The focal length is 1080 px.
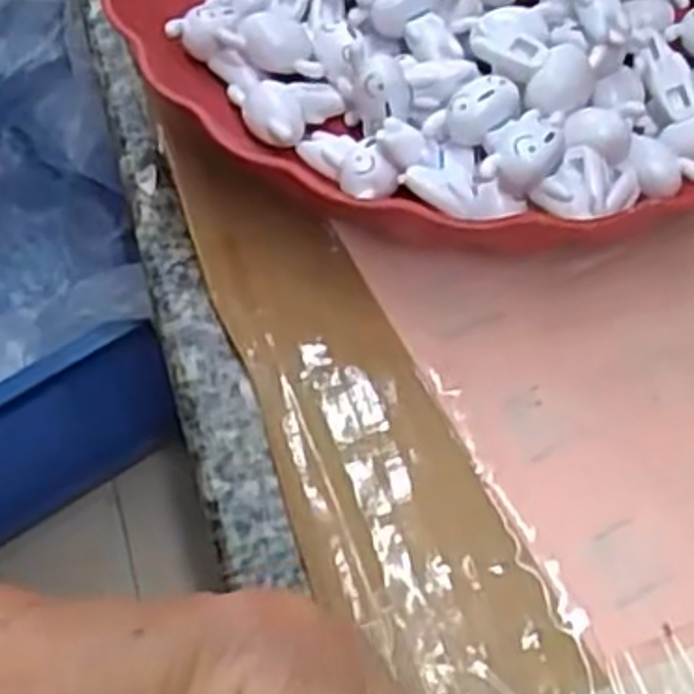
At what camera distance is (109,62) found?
37.0 cm

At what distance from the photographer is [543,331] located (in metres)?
0.307

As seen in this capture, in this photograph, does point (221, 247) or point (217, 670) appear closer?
point (217, 670)

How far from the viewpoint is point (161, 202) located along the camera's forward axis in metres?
0.343

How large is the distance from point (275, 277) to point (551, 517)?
0.345 ft

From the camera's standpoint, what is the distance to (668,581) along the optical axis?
0.273 m

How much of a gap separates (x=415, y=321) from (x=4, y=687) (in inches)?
6.19

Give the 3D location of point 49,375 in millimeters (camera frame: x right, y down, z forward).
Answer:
(-239, 22, 886)

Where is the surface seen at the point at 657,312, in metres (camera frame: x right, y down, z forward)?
(0.089, -0.010, 0.309)

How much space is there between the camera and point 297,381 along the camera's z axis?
0.306 meters

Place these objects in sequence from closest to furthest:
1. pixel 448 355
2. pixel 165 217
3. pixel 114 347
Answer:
pixel 448 355 < pixel 165 217 < pixel 114 347

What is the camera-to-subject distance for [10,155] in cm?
116.3

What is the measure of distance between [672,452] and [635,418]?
13 mm

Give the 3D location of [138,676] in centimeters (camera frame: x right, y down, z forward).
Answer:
(-3.5, 5.5, 18.8)

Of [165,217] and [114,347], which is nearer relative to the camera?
[165,217]

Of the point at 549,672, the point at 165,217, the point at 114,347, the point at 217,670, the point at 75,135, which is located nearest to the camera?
the point at 217,670

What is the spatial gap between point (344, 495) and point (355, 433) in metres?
0.017

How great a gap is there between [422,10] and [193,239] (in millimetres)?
101

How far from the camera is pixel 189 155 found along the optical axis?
33.1 cm

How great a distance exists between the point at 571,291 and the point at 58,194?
0.961 m

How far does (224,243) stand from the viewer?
32.7 centimetres

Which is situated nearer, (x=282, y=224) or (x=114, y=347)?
(x=282, y=224)

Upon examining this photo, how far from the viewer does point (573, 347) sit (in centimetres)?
30.4
